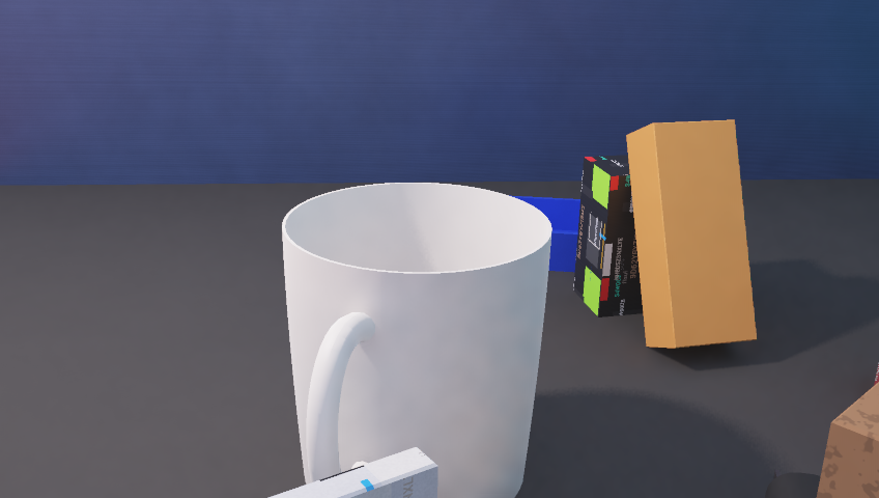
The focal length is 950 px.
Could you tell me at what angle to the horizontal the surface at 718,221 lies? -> 65°.
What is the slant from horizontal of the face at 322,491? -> 0°.
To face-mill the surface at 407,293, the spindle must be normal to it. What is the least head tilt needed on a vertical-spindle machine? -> 89°.
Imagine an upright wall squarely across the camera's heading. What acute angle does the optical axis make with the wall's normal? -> 21°.
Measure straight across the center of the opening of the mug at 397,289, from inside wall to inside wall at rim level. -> 9.5 cm.
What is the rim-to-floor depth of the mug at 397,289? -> 10.0 cm.
